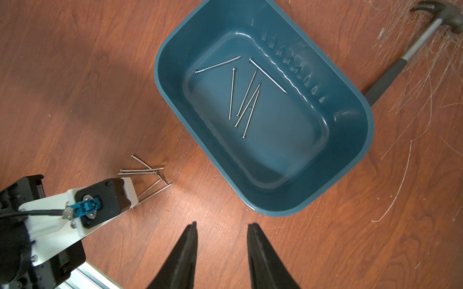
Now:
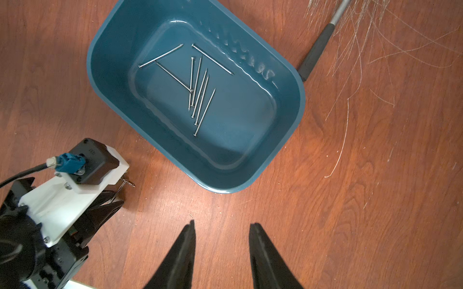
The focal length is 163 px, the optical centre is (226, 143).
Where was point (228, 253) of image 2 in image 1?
hidden
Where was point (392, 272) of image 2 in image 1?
out of view
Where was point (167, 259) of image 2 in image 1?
on the gripper
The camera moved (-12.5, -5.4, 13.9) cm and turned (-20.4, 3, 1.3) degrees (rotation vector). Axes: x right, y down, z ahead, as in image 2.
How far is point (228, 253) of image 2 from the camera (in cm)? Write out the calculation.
Same point in image 1: hidden, so can't triangulate
Depth ≈ 29.2 cm
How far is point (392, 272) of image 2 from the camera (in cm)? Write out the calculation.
Same point in image 1: out of view, so can't triangulate
Depth ≈ 27.5 cm
